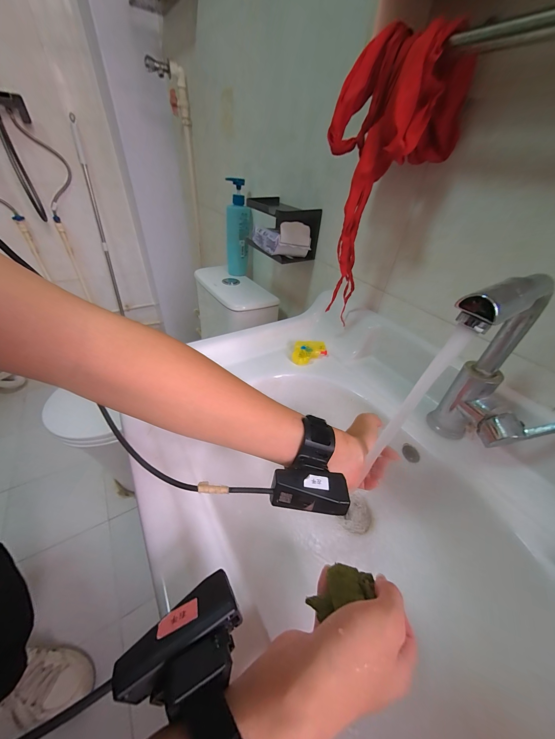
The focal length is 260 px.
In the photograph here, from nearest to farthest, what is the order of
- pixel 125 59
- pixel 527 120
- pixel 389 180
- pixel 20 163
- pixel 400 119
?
1. pixel 527 120
2. pixel 400 119
3. pixel 389 180
4. pixel 125 59
5. pixel 20 163

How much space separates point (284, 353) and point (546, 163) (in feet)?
1.387

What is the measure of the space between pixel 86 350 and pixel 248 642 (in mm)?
259

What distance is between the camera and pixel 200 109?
94.2cm

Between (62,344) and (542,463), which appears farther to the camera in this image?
(542,463)

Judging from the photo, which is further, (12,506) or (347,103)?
(12,506)

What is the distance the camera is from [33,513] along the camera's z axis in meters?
0.996

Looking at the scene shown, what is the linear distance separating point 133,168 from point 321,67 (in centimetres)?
123.7

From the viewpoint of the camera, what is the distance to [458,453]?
375mm

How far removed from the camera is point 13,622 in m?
0.577

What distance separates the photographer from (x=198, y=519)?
0.878 feet

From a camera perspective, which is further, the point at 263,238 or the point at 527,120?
the point at 263,238

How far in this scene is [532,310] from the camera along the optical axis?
253mm

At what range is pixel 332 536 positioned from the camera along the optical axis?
1.271 feet

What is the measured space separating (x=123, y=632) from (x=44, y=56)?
226.4 cm

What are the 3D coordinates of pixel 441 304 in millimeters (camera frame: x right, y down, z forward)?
(269, -106, 419)

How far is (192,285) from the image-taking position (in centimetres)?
152.2

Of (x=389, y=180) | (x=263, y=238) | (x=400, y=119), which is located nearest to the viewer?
(x=400, y=119)

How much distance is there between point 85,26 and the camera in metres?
1.079

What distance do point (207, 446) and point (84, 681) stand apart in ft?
2.629

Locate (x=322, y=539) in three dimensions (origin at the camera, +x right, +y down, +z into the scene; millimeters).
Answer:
(67, 254, 382)

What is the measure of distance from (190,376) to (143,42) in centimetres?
154.5

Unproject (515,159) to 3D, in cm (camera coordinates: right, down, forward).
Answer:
(28.3, -25.1, 30.5)
